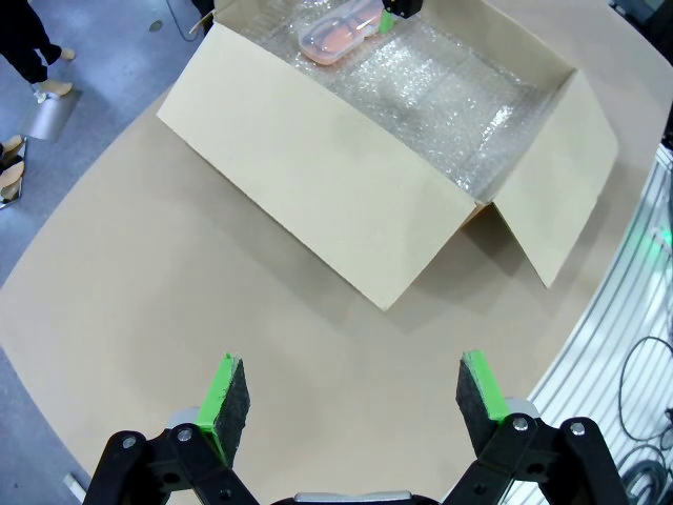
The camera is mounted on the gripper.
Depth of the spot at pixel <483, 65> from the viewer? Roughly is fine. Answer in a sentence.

It's 45 centimeters away.

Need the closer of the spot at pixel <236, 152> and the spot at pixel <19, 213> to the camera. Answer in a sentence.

The spot at pixel <236, 152> is closer to the camera.

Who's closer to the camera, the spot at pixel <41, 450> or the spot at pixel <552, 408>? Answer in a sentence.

The nearer one is the spot at pixel <552, 408>.

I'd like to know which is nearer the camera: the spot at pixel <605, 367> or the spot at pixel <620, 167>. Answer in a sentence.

The spot at pixel <620, 167> is nearer.

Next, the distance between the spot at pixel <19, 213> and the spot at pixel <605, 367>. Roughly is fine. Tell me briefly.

Straight line: 220 centimeters.

